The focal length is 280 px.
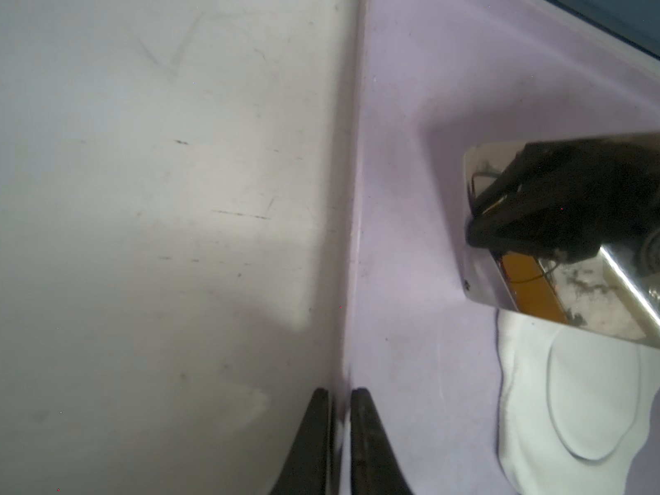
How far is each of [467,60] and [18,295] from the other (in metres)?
0.17

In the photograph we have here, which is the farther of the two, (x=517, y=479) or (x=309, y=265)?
(x=517, y=479)

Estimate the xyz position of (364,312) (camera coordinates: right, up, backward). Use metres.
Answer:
(0.013, -0.022, -0.103)

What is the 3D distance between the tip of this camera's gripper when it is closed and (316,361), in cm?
1.4

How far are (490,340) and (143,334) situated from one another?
130mm

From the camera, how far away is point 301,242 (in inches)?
3.85

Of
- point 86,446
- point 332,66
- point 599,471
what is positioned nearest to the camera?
point 86,446

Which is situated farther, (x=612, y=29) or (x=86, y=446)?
(x=612, y=29)

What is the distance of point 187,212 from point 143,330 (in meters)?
0.03

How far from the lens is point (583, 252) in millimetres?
81

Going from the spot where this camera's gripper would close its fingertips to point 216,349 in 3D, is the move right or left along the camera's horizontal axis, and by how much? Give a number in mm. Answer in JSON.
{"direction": "left", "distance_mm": 39}

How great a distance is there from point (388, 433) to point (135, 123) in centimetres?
12.8

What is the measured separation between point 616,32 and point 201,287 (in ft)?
0.87

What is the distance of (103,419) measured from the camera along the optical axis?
8.0 cm

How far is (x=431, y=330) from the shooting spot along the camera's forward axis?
4.36 inches

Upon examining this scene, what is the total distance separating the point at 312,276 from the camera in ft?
0.33

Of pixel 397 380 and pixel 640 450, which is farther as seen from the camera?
pixel 640 450

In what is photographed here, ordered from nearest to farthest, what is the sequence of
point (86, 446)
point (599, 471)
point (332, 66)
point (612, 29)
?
point (86, 446) → point (332, 66) → point (599, 471) → point (612, 29)

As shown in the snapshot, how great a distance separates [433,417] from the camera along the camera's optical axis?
0.358ft

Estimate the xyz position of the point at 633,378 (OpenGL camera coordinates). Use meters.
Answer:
(0.168, -0.068, -0.149)

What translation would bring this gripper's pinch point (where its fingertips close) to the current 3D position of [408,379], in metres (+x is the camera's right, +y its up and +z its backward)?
(0.027, 0.001, -0.011)

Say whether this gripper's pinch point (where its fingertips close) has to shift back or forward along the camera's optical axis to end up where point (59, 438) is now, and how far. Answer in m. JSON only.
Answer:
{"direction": "back", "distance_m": 0.019}

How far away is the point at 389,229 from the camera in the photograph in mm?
105

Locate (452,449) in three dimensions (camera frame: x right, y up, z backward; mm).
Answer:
(49, -75, -111)

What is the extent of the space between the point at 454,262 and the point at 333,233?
5.3cm

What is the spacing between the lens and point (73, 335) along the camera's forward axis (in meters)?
0.08

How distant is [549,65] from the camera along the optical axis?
0.13 metres
